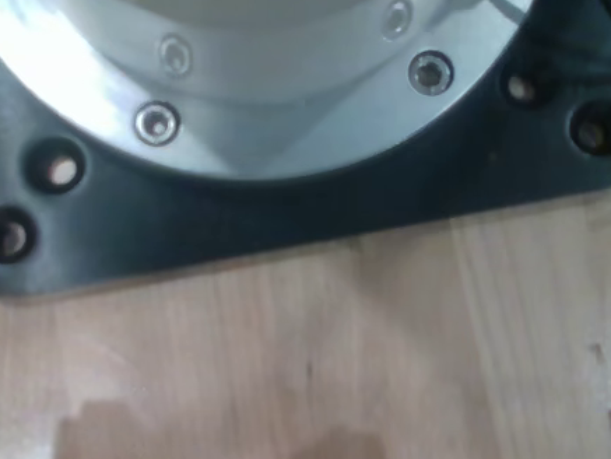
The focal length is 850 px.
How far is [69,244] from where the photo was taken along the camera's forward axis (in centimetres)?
17.1

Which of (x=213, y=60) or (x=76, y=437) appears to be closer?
(x=213, y=60)

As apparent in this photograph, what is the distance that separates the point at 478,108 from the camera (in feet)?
0.542

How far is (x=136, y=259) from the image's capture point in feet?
0.564

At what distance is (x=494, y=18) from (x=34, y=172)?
95 mm

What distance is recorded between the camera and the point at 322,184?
160 millimetres

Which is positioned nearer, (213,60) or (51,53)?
(213,60)

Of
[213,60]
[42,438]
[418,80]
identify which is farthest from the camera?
[42,438]

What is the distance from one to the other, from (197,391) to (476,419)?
0.058 m

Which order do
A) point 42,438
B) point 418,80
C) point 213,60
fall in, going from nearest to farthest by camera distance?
point 213,60
point 418,80
point 42,438

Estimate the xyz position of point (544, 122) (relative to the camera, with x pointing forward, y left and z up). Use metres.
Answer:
(0.179, -0.049, 0.022)

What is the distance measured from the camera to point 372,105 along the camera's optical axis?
147 mm

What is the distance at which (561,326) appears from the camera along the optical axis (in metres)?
0.179

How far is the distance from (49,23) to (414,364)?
3.86 inches

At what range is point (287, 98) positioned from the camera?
131 millimetres

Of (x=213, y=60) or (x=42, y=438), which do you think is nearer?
(x=213, y=60)

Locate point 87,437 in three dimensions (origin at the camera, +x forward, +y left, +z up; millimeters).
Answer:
(172, 44, -42)

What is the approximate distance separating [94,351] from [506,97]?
9.6 cm

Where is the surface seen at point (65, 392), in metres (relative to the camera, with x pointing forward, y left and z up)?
(0.173, 0.049, -0.033)

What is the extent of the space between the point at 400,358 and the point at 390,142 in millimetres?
46

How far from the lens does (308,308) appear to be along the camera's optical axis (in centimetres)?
17.7

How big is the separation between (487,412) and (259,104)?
84 millimetres

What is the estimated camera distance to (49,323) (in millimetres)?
174
